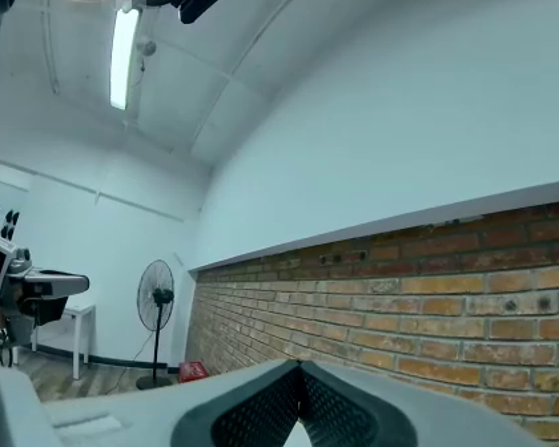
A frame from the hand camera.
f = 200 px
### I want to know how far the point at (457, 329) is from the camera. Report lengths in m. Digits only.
0.349

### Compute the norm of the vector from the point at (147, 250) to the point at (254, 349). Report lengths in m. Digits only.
2.208

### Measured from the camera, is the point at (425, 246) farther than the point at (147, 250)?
No

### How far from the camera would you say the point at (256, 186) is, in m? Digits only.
1.393

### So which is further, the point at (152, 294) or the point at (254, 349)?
point at (152, 294)

